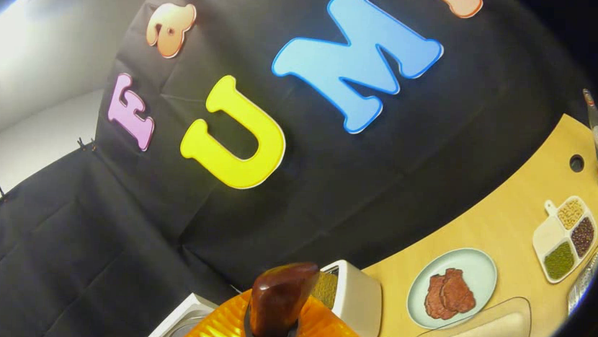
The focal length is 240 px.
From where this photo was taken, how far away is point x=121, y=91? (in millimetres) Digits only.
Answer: 664
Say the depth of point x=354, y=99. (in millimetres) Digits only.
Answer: 502
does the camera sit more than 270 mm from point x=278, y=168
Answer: Yes
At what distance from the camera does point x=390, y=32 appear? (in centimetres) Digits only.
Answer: 41.0
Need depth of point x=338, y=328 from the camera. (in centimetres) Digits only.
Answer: 8.2
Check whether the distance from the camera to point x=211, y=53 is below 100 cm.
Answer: Yes
